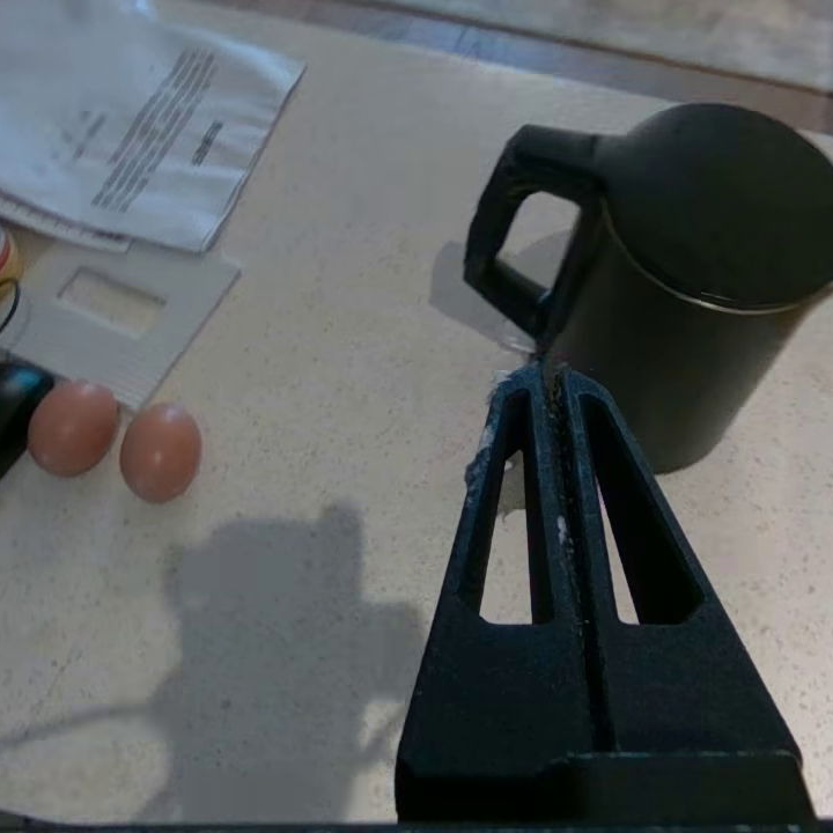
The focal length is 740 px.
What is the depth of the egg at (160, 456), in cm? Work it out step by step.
Physical span ≈ 5.9 cm
Opposite edges: (160, 404), (160, 502)
Span in pixels = 502 - 404 = 98 px
Depth = focal length × physical span / span in pixels = 740 × 5.9 / 98 = 44.6 cm
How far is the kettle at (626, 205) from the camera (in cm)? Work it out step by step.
Physical span ≈ 15.5 cm
Opposite edges: (544, 127), (779, 350)
Span in pixels = √((779 - 544)² + (350 - 127)²) = 324 px
Depth = focal length × physical span / span in pixels = 740 × 15.5 / 324 = 35.4 cm
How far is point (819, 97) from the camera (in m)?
1.75
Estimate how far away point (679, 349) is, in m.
0.35
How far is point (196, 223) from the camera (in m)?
0.54
